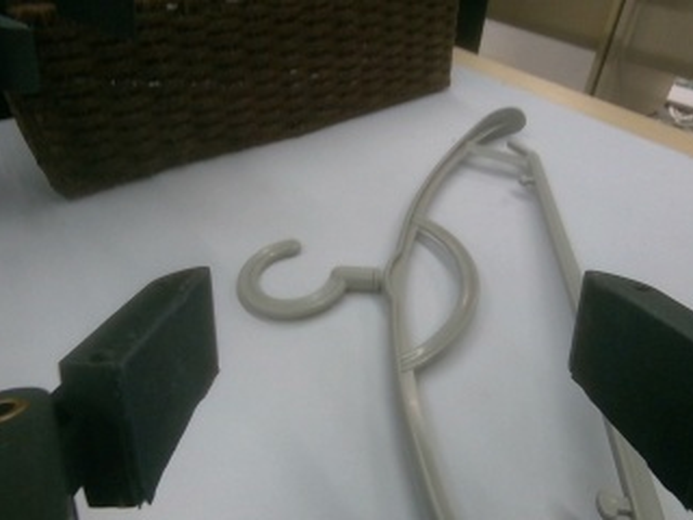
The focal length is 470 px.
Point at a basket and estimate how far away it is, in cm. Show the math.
Location: (241, 72)
Edge pixels: (9, 98), (410, 98)
Size in pixels = 410 − 9 = 401 px
True size ≈ 32.6 cm
Depth = focal length × true size ÷ size in pixels = 470 × 32.6 ÷ 401 = 38.2 cm
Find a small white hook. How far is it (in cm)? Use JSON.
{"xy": [349, 278], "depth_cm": 26.4}
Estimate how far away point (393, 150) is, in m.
0.392
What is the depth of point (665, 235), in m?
0.306
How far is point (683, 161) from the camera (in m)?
0.378
